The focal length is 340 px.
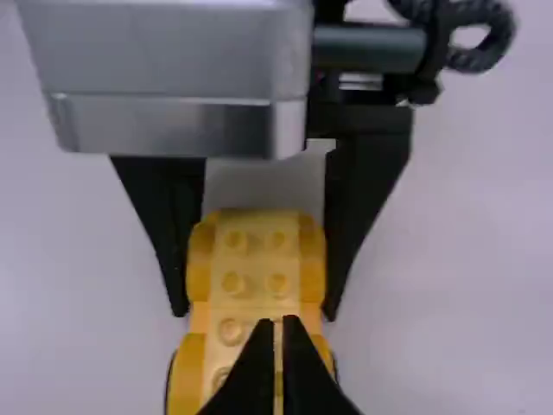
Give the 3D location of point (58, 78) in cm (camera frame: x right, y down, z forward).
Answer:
(-4.5, -2.7, 6.8)

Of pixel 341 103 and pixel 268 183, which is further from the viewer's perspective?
pixel 268 183

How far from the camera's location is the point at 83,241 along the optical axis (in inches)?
6.64

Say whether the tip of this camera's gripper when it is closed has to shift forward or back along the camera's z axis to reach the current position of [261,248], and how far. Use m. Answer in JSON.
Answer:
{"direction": "forward", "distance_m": 0.031}

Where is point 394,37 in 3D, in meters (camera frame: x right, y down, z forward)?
(0.029, -0.044, 0.085)

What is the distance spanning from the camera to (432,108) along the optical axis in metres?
0.229

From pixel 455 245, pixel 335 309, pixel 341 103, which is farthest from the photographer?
pixel 455 245

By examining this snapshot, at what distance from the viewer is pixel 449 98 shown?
0.235 metres

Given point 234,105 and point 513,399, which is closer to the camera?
point 234,105

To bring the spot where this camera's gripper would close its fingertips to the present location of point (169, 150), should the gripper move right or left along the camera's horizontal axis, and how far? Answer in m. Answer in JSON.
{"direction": "left", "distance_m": 0.025}

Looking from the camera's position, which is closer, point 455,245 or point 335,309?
point 335,309

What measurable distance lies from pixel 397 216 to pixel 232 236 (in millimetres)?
103

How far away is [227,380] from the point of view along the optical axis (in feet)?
0.199

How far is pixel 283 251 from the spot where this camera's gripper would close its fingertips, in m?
0.037

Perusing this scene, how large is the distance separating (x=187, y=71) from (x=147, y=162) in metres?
0.051

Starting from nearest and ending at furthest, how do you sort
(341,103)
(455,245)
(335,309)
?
(341,103), (335,309), (455,245)

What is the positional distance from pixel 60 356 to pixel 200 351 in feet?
0.246

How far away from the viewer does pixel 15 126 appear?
0.200 m

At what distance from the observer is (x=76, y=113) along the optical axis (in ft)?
0.234

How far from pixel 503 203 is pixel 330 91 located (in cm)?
15.2

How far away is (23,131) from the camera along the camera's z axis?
7.82 inches

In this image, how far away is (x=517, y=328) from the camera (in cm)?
16.1

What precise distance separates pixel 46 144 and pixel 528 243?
278mm

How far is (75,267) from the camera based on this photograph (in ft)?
0.533

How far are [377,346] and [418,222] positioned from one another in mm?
72

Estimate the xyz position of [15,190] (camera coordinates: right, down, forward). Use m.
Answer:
(-0.140, -0.011, 0.180)

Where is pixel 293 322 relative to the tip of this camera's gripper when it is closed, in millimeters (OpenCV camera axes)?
(3, -7, -8)
